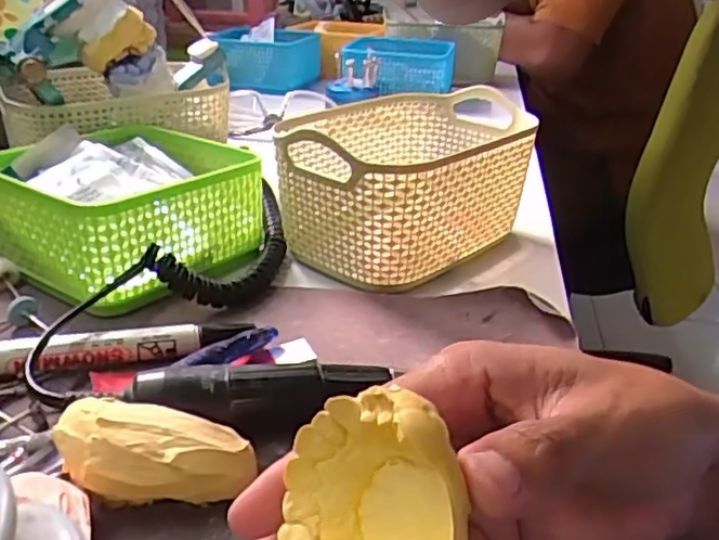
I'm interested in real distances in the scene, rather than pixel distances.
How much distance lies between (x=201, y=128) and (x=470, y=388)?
1.256 feet

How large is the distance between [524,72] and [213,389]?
0.994m

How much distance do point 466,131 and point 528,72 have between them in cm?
69.6

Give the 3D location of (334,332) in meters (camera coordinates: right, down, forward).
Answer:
(-0.013, 0.033, 0.368)

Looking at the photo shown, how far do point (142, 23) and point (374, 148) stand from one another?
19.3cm

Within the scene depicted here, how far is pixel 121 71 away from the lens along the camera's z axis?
20.09 inches

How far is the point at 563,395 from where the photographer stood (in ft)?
0.687

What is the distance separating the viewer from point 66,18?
48.5cm

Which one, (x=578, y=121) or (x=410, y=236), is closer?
(x=410, y=236)

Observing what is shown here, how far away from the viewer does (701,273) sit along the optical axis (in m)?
1.232

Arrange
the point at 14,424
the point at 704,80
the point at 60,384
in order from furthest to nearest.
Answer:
the point at 704,80
the point at 60,384
the point at 14,424

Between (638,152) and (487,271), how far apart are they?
94.7 cm

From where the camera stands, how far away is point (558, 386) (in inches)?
8.36

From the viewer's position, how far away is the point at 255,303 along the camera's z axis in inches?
15.58

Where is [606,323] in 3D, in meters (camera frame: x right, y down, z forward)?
(0.560, 0.121, 1.580)

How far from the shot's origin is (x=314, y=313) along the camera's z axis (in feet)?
1.267

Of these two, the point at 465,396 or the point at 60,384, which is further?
the point at 60,384

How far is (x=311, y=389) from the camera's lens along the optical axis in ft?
0.935

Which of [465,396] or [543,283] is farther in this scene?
[543,283]

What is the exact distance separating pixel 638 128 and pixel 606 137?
2.38 inches

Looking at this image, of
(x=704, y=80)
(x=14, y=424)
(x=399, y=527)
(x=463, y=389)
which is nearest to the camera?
(x=399, y=527)

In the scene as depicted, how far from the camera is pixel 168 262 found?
0.373m

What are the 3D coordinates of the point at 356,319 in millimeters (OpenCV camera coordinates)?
(-1, 27, 384)
